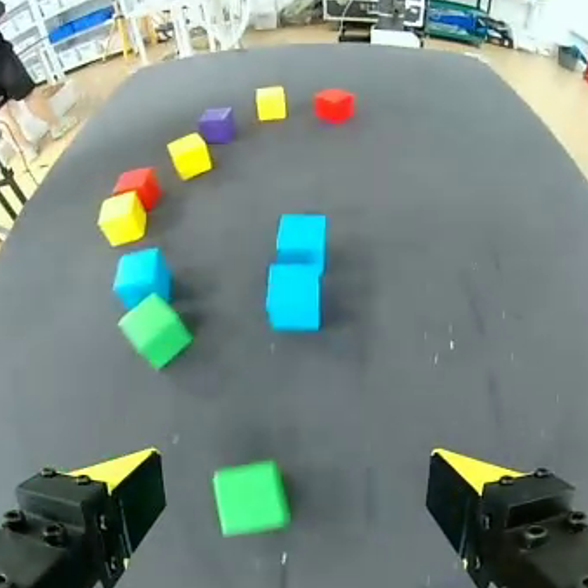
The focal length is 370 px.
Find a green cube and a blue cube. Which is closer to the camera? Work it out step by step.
Green cube: pixel (249, 491), depth ≈ 15.8 cm
Blue cube: pixel (291, 282), depth ≈ 21.7 cm
Comparison: 15.8 < 21.7
Answer: green cube
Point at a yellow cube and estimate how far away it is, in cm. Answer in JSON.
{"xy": [120, 221], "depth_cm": 26.4}
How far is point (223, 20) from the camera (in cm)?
207.4
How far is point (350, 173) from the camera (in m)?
0.314
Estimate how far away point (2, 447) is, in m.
0.193
